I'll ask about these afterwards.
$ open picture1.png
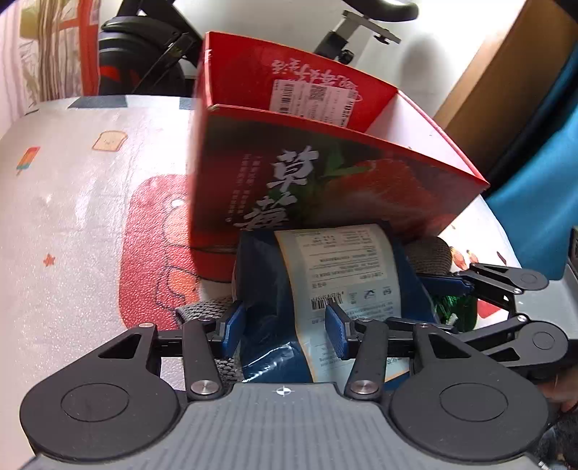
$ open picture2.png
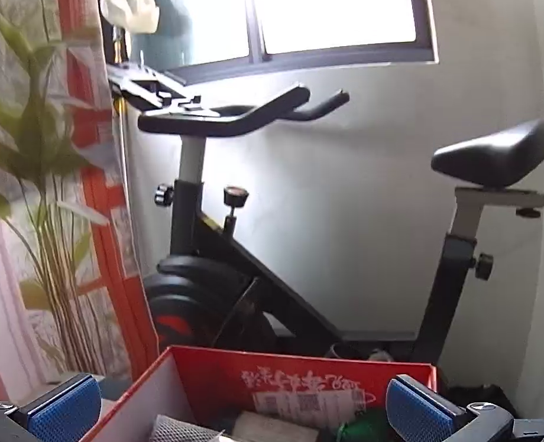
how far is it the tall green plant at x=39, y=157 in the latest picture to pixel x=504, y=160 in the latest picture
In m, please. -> 0.774
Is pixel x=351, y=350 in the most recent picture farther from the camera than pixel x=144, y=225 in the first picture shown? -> Yes
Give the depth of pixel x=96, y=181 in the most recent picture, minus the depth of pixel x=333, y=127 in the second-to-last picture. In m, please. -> 0.650
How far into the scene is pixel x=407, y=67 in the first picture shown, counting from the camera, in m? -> 0.679
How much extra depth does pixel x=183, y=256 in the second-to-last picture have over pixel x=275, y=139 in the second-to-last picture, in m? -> 0.065
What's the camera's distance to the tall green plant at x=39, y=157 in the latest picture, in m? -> 0.667
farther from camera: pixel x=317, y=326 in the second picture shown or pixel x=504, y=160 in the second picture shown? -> pixel x=317, y=326 in the second picture shown
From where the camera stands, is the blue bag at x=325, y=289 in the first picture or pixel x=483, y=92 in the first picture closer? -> blue bag at x=325, y=289 in the first picture
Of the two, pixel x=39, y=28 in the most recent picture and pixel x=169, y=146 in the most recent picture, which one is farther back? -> pixel x=169, y=146 in the most recent picture
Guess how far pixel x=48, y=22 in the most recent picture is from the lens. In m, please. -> 0.661
